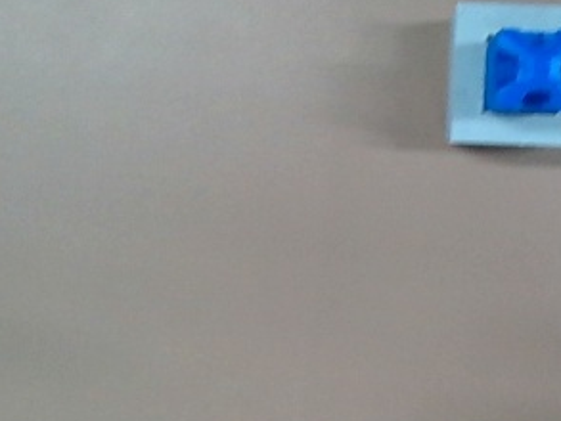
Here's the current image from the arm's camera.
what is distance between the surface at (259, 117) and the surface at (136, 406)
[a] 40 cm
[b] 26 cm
[b]
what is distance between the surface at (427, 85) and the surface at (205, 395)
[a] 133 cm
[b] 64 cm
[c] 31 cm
[c]
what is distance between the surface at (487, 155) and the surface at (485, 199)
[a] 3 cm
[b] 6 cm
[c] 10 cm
[a]
